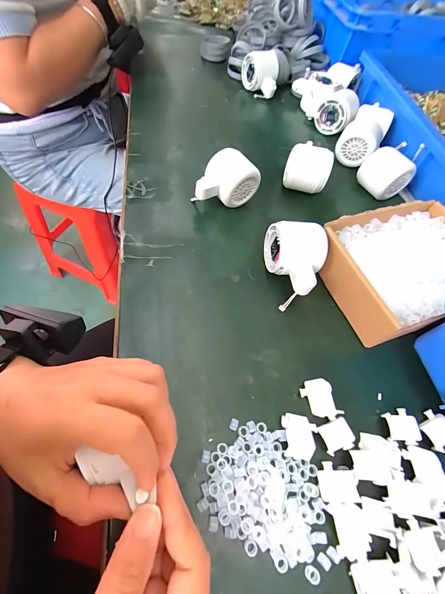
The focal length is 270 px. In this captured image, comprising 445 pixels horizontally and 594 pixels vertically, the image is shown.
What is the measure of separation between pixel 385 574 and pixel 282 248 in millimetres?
267

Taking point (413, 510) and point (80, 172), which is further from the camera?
point (80, 172)

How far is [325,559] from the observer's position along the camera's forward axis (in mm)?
210

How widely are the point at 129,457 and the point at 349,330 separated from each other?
0.26m

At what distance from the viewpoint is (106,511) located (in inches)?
6.34

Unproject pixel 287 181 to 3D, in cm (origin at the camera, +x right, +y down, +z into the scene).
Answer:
(9.1, -16.7, 39.4)

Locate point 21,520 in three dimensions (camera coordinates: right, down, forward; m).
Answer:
(-0.230, 0.253, 0.305)

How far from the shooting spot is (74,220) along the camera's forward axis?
75.5 centimetres

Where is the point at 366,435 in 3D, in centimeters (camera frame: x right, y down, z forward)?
(12.4, 12.0, 25.3)

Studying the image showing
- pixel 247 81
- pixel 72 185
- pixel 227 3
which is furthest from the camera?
pixel 227 3

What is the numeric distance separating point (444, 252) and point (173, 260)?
315 millimetres

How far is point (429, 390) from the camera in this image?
0.942 feet

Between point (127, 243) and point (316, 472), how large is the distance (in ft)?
0.95

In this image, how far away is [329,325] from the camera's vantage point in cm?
31.2

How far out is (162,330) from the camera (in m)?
0.28

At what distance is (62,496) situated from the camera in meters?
0.16

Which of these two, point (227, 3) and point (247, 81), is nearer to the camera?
point (247, 81)

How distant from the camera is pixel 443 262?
1.076 feet

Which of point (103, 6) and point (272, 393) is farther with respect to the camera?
point (103, 6)

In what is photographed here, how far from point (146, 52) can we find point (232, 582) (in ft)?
2.66

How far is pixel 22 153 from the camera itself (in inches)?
21.78

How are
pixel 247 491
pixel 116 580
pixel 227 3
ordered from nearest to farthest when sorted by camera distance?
pixel 116 580
pixel 247 491
pixel 227 3
